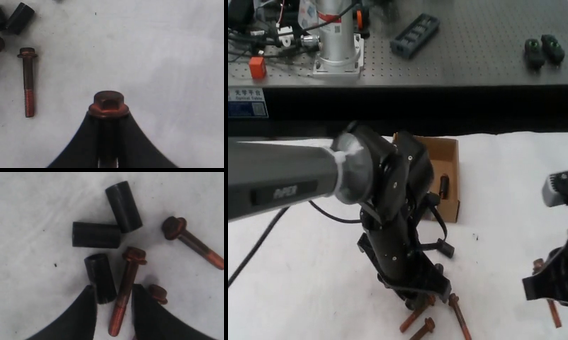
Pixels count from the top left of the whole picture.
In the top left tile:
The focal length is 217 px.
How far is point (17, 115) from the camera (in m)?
0.23
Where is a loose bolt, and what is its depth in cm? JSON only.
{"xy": [29, 81], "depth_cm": 22.8}
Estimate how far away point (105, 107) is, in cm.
10.1
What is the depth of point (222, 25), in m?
0.22
